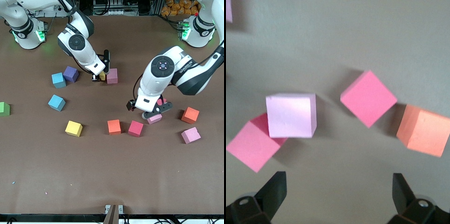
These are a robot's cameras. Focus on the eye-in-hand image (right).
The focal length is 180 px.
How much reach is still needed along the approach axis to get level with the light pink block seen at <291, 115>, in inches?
4.0 in.
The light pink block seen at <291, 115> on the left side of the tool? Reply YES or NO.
YES
